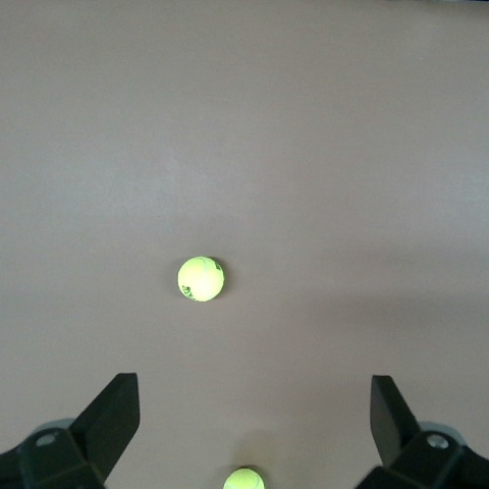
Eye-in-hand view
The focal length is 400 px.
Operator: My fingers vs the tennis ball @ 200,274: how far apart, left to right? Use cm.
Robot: 10.7 centimeters left.
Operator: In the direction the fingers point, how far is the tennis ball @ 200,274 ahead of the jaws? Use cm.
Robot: 41.7 centimeters.
